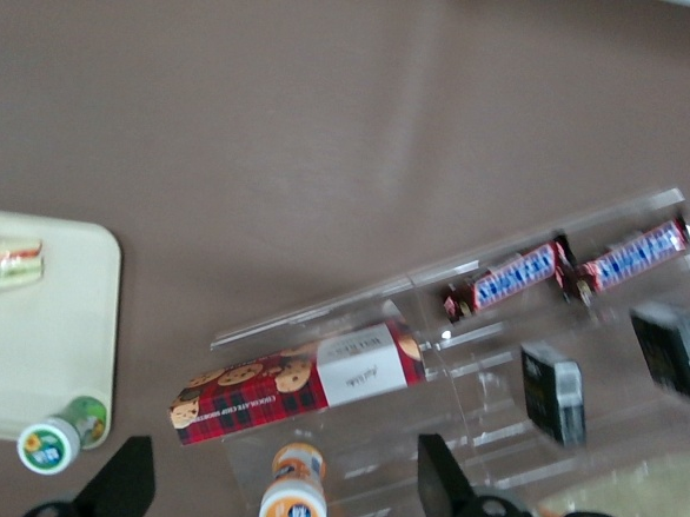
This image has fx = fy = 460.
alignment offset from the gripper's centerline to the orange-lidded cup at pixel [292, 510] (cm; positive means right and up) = -1.2, -15.8
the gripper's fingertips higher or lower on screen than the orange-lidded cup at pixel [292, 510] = higher
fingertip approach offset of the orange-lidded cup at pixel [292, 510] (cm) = 19.4
